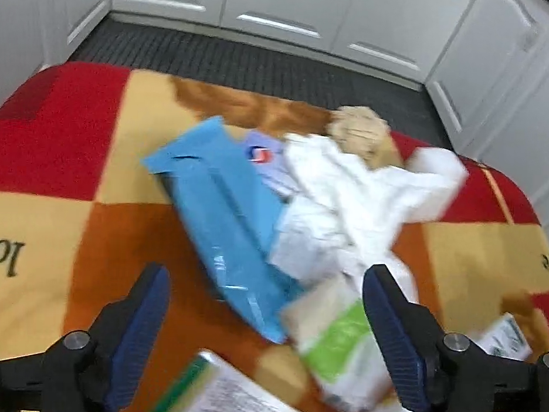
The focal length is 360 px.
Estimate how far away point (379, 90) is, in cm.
141.5
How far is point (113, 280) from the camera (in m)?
0.193
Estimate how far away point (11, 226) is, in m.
0.192
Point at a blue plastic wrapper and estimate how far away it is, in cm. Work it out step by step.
Position in the image: (229, 214)
Edge pixels: (185, 133), (283, 306)
Size in the image = sqrt((283 - 185)**2 + (306 - 133)**2) = 199 px
Actual size ~ 11.3 cm
Distance from the camera = focal length * actual size / size in the image = 360 * 11.3 / 199 = 20.4 cm
